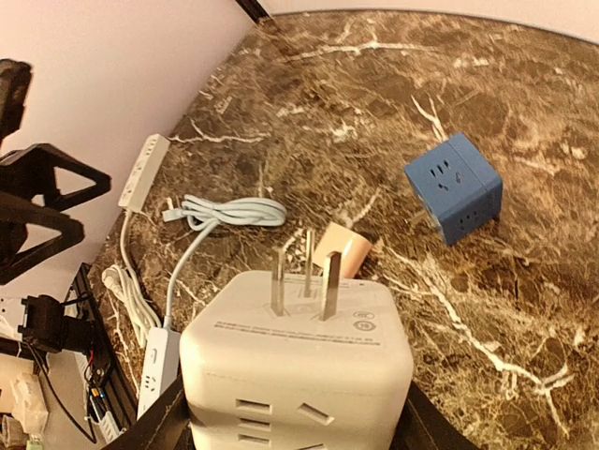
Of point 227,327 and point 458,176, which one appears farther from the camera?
point 458,176

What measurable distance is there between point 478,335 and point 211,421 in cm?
22.6

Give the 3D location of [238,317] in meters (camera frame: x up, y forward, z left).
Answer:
(-0.023, 0.079, 0.013)

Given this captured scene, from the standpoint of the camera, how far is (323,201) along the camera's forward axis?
1.132 feet

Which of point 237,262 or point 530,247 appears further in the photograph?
point 237,262

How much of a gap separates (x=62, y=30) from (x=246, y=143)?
0.44 metres

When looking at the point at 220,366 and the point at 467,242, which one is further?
the point at 467,242

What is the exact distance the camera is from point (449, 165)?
0.22 metres

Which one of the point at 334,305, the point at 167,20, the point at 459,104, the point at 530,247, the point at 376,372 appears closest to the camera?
the point at 376,372

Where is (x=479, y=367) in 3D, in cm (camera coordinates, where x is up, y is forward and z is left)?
(-11.0, 20.4, -14.8)

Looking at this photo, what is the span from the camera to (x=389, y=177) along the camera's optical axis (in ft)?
1.02

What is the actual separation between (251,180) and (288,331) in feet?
1.18

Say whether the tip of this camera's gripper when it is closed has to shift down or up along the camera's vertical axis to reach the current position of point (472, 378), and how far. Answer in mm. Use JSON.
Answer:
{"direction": "down", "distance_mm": 67}

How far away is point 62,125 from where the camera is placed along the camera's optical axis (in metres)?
0.50

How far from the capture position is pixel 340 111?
38.3cm

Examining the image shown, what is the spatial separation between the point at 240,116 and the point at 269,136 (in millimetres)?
93

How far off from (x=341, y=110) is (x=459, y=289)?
25.7 centimetres

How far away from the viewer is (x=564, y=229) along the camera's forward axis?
20.0 centimetres

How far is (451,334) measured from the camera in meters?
0.23

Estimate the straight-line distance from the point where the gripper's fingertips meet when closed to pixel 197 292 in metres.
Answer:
0.33

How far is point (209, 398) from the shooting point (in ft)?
0.22

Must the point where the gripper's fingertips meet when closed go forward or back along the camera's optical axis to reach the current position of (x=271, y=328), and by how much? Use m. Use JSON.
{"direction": "back", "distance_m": 0.019}

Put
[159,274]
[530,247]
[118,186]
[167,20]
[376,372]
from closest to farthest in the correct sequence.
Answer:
1. [376,372]
2. [530,247]
3. [159,274]
4. [167,20]
5. [118,186]

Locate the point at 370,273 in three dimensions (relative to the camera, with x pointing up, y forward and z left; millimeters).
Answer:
(-43, 287, -73)

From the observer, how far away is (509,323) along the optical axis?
20.3cm

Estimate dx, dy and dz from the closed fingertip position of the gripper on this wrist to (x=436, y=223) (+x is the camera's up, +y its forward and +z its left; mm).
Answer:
(54, 141, -114)

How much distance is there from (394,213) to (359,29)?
0.32 m
